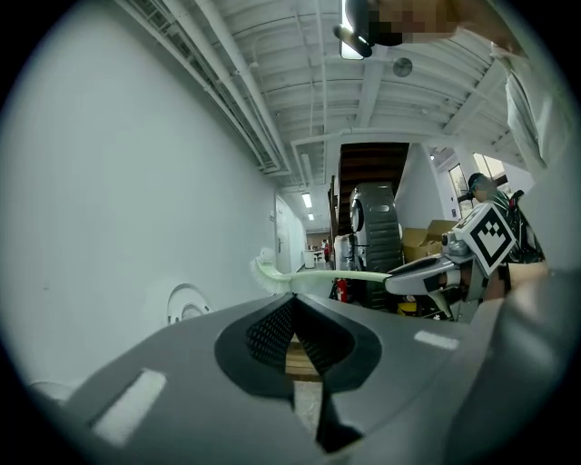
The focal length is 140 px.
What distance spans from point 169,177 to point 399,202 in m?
3.664

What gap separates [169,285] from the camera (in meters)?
0.592

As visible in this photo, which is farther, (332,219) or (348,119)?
(332,219)

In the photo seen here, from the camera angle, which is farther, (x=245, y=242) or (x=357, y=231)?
(x=357, y=231)

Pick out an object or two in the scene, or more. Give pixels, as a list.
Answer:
- brush [318, 273]

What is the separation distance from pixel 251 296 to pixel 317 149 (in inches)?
91.13

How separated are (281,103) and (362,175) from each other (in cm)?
165.6

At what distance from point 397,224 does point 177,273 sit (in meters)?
2.155

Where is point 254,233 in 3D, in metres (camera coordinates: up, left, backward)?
(-0.050, 0.486, -1.749)

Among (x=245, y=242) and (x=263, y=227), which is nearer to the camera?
(x=245, y=242)

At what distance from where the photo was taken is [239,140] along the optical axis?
1434 millimetres

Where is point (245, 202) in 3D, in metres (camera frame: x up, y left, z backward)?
(0.324, 0.555, -1.577)

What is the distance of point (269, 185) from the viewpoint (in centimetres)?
237.9

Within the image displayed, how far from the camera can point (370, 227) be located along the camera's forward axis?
1509 millimetres

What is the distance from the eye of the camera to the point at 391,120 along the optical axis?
132.3cm

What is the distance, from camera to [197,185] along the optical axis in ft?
2.868

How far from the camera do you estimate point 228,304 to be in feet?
3.523

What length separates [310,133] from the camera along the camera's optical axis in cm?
163.8
